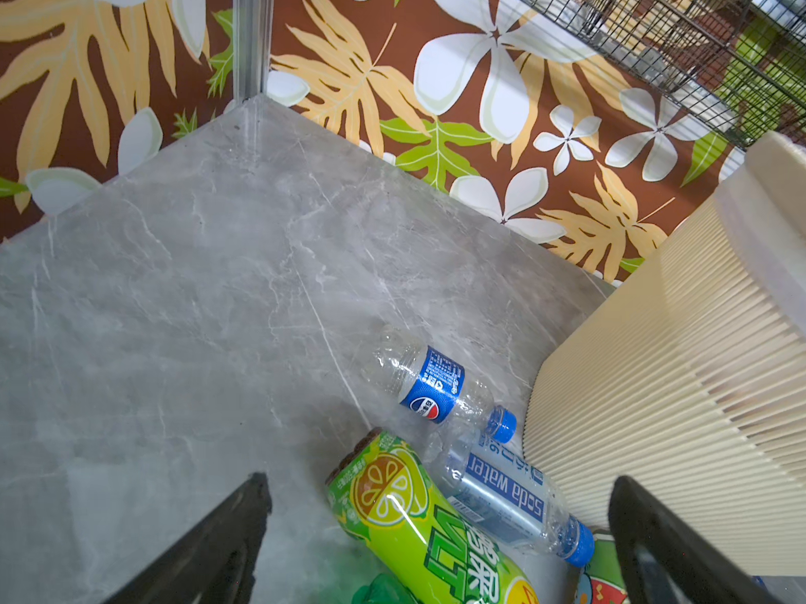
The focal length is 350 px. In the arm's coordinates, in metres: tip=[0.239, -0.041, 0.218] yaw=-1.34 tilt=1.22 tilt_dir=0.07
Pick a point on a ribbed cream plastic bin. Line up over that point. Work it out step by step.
Ribbed cream plastic bin: at (691, 393)
Spot straight below the gripper: (304, 580)
Offset right in the image ≈ 0.187 m
Offset up in the image ≈ 0.079 m
Image right, in the arm's axes = (cos(yaw), sin(yaw)) = (cos(-1.34), sin(-1.34)) = (0.229, -0.973)
Image up, in the arm's axes = (-sin(yaw), cos(yaw)) = (0.973, 0.229)
Move = offset right × image right + offset up × image up = 0.187 × (0.229, -0.973) + 0.079 × (0.973, 0.229) = (0.120, -0.164) m
Goal = tip + move = (0.239, -0.041) + (0.120, -0.164) = (0.359, -0.205) m
Length of the move = √(0.120² + (-0.164)²) = 0.203 m
Lined up before the move (within 0.02 m)? 0.203 ≥ 0.02, so no
